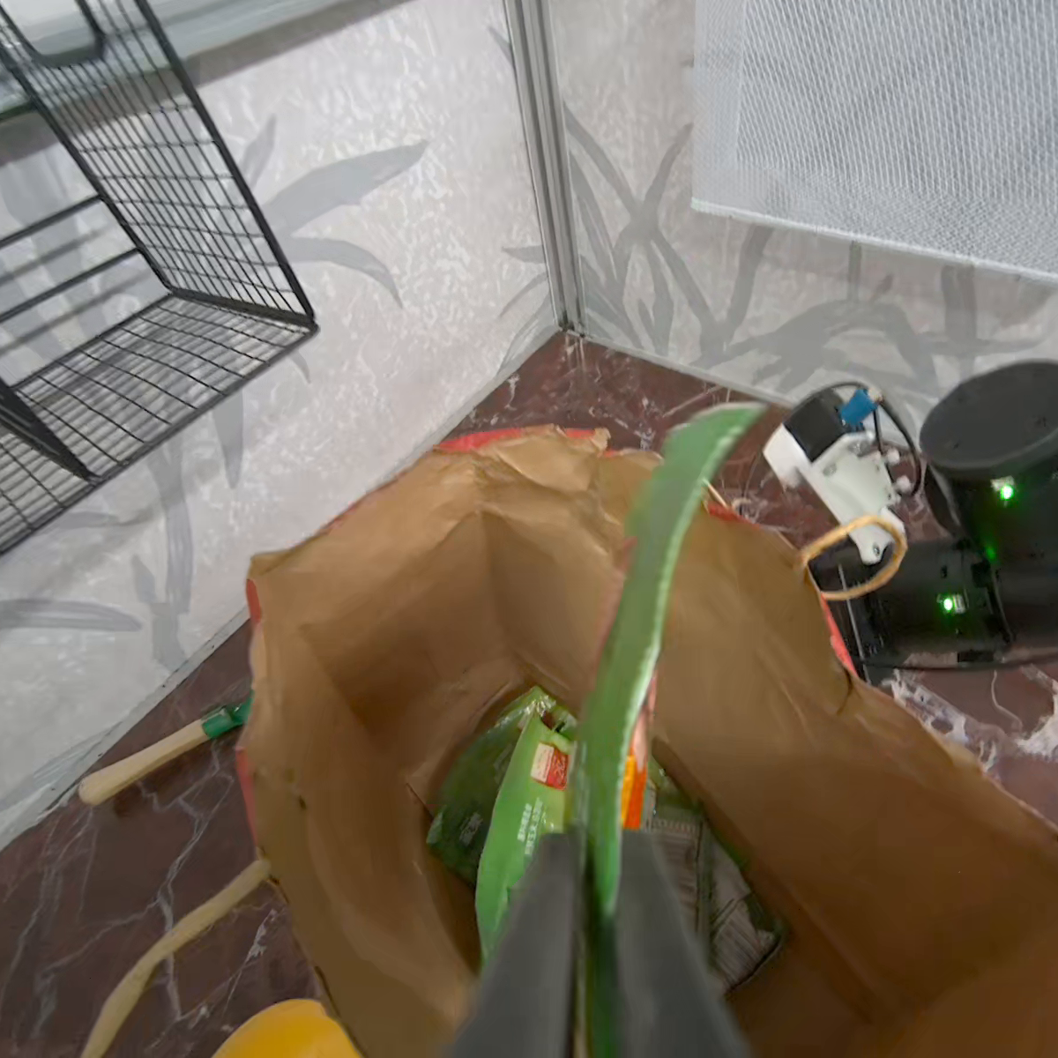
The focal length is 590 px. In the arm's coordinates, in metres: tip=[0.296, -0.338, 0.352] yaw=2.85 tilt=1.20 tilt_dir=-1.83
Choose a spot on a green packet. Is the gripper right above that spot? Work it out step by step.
Green packet: pixel (468, 791)
Spot straight below the gripper: (592, 861)
Offset right in the picture ≈ -0.114 m
Offset up in the picture ≈ 0.122 m
Picture right, in the arm's axes = (cos(yaw), sin(yaw)) = (cos(2.85), sin(2.85)) = (-0.958, 0.287)
Picture up, in the arm's axes = (-sin(yaw), cos(yaw)) = (-0.287, -0.958)
Move = offset right * picture right + offset up * picture up = -0.114 * (-0.958, 0.287) + 0.122 * (-0.287, -0.958) = (0.074, -0.150) m
Goal = tip + move = (0.296, -0.338) + (0.074, -0.150) = (0.370, -0.488) m
Length of the move = sqrt(0.074^2 + (-0.150)^2) = 0.167 m
Lined up (within 0.02 m)? 0.167 >= 0.02, so no
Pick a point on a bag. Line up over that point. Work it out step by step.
Bag: pixel (957, 920)
Spot straight below the gripper: (592, 861)
Offset right in the picture ≈ 0.128 m
Offset up in the picture ≈ 0.022 m, after correcting for the viewing angle (in raw pixels, the point is below the landing spot)
Picture right, in the arm's axes = (cos(yaw), sin(yaw)) = (cos(2.85), sin(2.85)) = (-0.958, 0.287)
Picture up, in the arm's axes = (-sin(yaw), cos(yaw)) = (-0.287, -0.958)
Move = offset right * picture right + offset up * picture up = 0.128 * (-0.958, 0.287) + 0.022 * (-0.287, -0.958) = (-0.129, 0.016) m
Goal = tip + move = (0.296, -0.338) + (-0.129, 0.016) = (0.167, -0.322) m
Length of the move = sqrt((-0.129)^2 + 0.016^2) = 0.130 m
Lined up already (within 0.02 m)? 0.130 >= 0.02, so no
